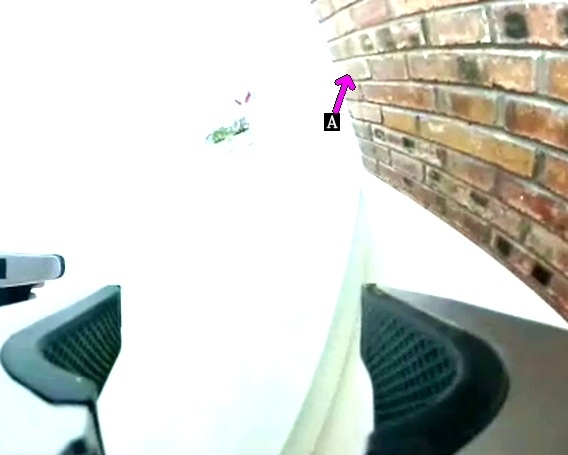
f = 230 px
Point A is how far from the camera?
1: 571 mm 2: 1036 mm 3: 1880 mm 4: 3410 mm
1
